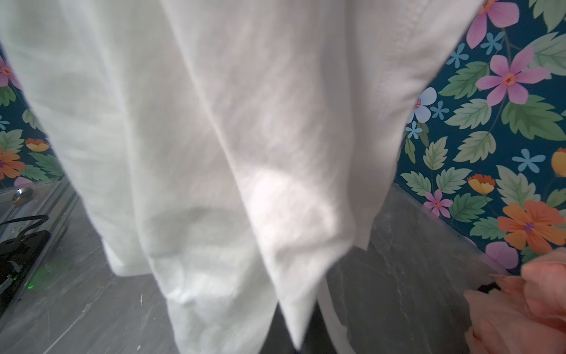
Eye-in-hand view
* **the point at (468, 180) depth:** 37 cm
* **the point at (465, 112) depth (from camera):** 35 cm
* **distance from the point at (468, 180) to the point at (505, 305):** 21 cm
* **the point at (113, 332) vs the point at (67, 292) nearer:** the point at (113, 332)
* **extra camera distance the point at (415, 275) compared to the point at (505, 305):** 9 cm
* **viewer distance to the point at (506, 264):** 34 cm
